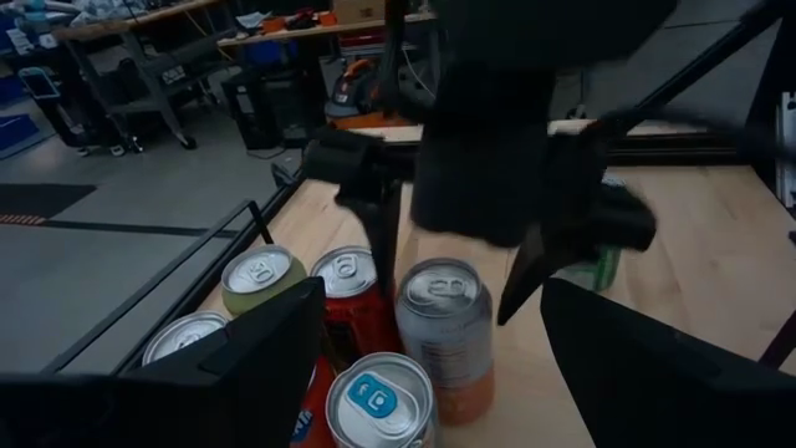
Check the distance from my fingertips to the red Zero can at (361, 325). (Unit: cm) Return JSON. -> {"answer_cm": 17.9}
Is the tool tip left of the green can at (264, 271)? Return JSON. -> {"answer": false}
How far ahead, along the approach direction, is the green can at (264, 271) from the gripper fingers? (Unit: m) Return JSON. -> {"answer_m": 0.177}
